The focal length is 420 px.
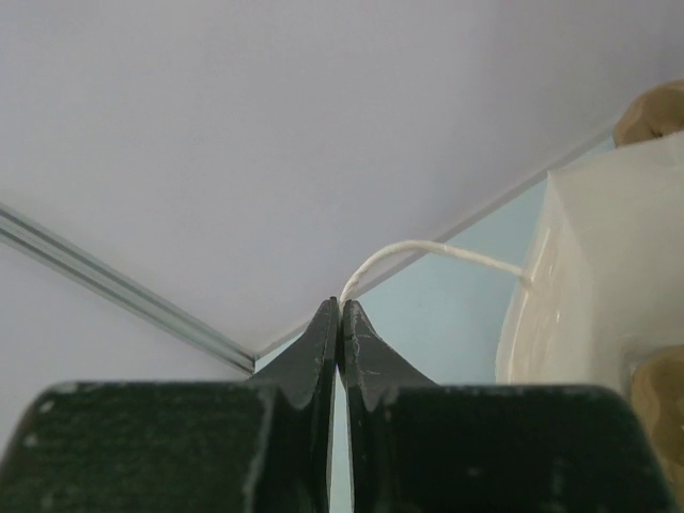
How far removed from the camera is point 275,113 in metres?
0.507

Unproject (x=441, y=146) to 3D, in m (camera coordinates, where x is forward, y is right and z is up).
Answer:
(0.566, 0.131, 0.153)

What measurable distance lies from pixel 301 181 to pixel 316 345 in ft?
1.615

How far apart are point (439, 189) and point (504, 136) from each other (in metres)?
0.112

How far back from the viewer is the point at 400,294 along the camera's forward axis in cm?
63.1

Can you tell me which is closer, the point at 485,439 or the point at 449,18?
the point at 485,439

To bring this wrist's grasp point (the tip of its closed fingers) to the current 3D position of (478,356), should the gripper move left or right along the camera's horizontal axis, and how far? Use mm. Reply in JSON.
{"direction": "right", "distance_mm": 158}

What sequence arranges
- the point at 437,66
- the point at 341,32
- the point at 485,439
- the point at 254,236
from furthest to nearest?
the point at 254,236 → the point at 437,66 → the point at 341,32 → the point at 485,439

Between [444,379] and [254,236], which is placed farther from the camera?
[254,236]

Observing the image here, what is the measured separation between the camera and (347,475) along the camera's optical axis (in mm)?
502

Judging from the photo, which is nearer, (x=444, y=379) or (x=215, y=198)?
(x=444, y=379)

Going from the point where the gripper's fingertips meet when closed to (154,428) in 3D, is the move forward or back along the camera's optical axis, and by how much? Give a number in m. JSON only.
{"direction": "back", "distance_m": 0.117}

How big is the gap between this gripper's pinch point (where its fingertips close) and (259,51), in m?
0.409

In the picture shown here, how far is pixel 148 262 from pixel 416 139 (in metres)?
0.430

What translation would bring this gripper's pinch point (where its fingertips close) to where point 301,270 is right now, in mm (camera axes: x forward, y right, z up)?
(527, -69, -1)

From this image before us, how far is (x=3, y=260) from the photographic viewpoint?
0.525 meters

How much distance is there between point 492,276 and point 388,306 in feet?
0.527

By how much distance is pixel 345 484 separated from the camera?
1.625ft

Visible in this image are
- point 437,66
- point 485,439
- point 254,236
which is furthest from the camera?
point 254,236

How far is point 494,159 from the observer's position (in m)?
0.589

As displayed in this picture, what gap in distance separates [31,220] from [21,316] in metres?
0.132

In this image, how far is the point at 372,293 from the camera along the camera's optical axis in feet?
2.201

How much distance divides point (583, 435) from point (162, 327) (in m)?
0.721

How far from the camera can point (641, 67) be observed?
531 millimetres

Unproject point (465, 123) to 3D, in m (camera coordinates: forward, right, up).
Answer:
(0.549, 0.158, 0.180)

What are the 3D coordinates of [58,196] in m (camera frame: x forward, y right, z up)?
(0.537, -0.374, 0.083)

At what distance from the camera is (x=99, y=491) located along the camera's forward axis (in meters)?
0.030
